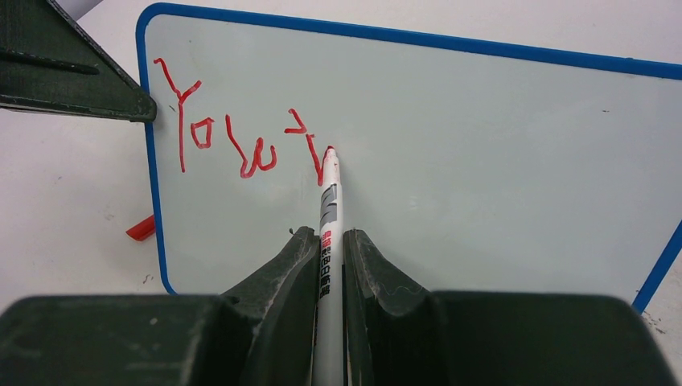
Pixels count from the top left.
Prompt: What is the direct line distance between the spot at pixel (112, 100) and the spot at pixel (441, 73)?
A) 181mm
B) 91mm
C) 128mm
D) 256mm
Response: A) 181mm

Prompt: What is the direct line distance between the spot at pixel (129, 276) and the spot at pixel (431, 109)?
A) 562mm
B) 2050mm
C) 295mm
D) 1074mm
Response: C) 295mm

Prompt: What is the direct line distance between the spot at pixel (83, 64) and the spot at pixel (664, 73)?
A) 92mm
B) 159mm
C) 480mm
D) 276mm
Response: D) 276mm

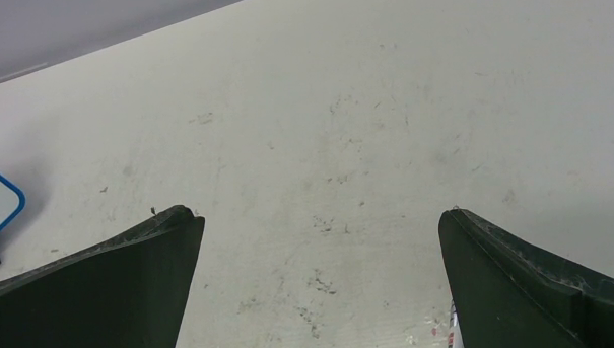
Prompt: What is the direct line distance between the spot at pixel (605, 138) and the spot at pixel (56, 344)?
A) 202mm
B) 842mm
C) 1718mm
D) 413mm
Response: D) 413mm

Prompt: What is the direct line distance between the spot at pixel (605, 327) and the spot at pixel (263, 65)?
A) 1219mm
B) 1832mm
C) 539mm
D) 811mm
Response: C) 539mm

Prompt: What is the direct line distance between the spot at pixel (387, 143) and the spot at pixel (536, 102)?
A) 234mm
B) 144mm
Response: B) 144mm

